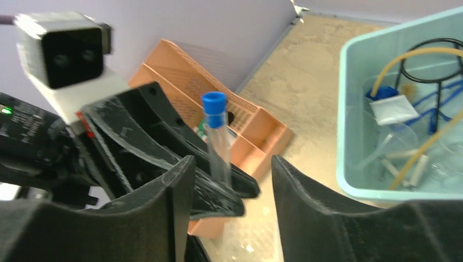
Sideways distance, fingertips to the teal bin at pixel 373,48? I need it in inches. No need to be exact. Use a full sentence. The sideways correction needed to align the end effector with the teal bin at pixel 373,48 is 10 inches right.
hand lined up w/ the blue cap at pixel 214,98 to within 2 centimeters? nope
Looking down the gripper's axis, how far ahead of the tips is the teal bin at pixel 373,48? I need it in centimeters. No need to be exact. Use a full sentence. Projected onto the approach axis, the distance from the fingertips to the teal bin at pixel 373,48 comes to 30 centimeters.
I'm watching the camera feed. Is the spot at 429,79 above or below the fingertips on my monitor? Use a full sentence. The spot at 429,79 appears above the fingertips in the camera image.
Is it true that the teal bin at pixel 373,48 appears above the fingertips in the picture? Yep.
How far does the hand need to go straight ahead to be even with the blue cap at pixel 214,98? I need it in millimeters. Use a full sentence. Counting only the direction the gripper points, the blue cap at pixel 214,98 is ahead of the jaw tips by 17 millimeters.
